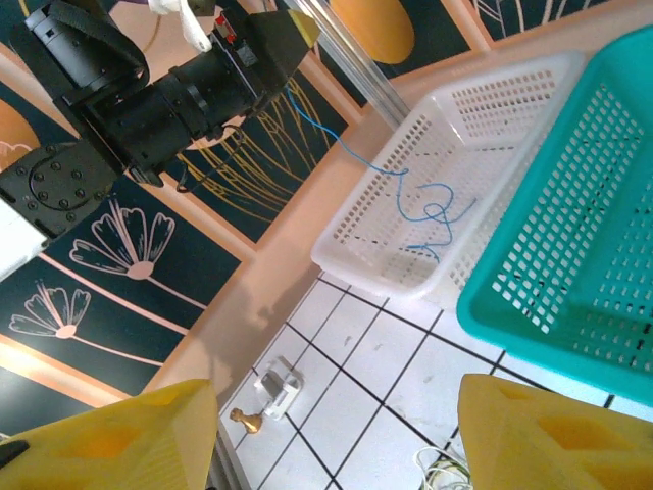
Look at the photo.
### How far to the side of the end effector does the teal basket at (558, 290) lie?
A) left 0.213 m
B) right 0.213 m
B)

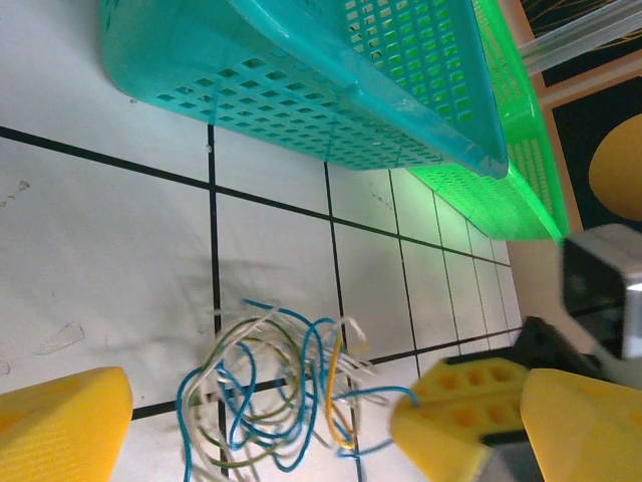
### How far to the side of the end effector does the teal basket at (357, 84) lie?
right 0.010 m

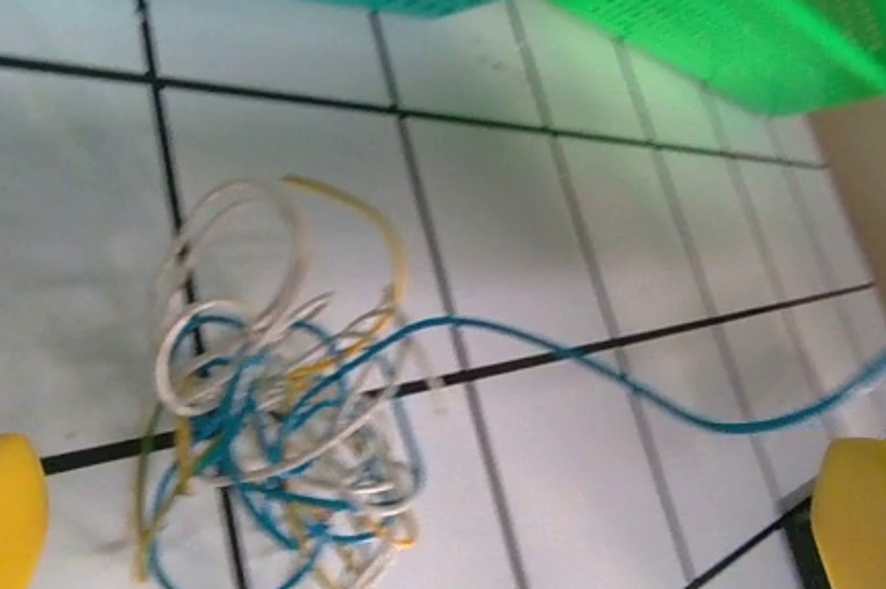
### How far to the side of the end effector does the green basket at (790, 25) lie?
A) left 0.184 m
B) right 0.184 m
B)

